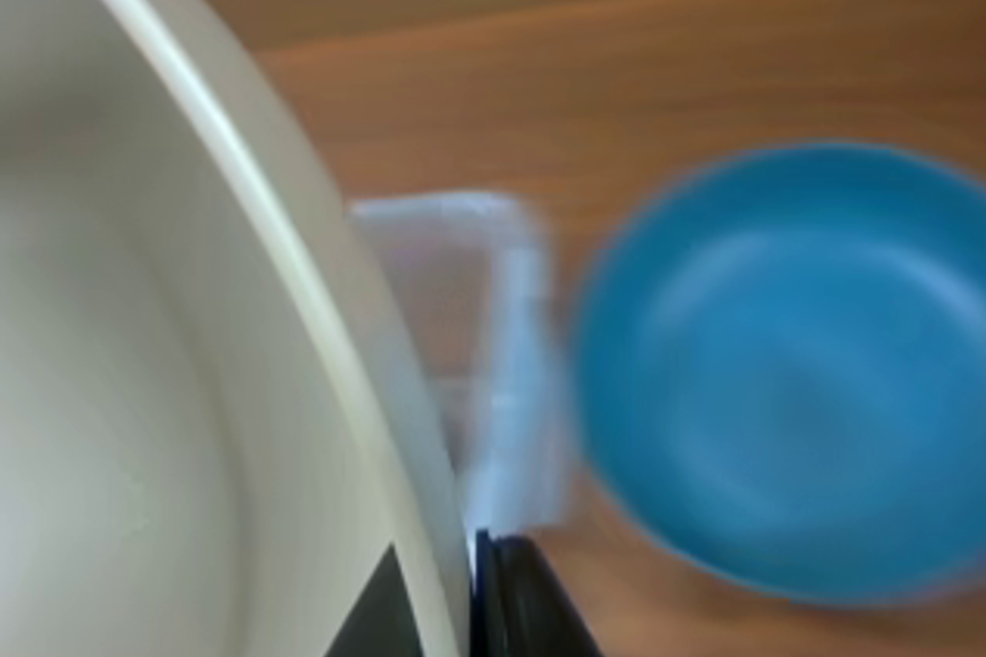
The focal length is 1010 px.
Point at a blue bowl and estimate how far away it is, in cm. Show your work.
Pixel: (847, 353)
Opposite edges: (844, 144), (844, 605)
Apparent size = 605 - 144 = 461 px
True size ≈ 20.2 cm
Distance from the camera = focal length × true size / apparent size = 1010 × 20.2 / 461 = 44.3 cm
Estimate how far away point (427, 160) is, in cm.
59.3
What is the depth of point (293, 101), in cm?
66.1
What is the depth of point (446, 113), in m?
0.608
